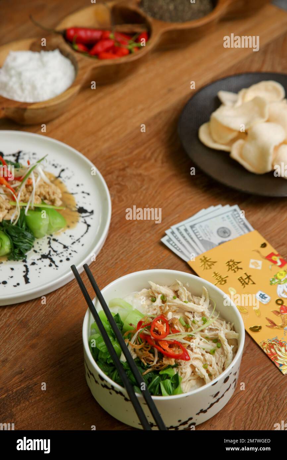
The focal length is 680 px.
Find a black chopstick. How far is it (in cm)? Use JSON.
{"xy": [126, 352], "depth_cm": 59.7}
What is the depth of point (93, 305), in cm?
63.4
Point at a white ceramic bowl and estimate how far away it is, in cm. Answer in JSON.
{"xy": [168, 404], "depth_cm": 58.6}
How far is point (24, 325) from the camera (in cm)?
71.1
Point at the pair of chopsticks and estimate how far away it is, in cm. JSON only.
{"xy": [123, 349], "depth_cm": 59.9}
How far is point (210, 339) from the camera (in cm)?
64.8
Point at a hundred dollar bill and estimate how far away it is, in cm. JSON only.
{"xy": [218, 227], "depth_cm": 79.9}
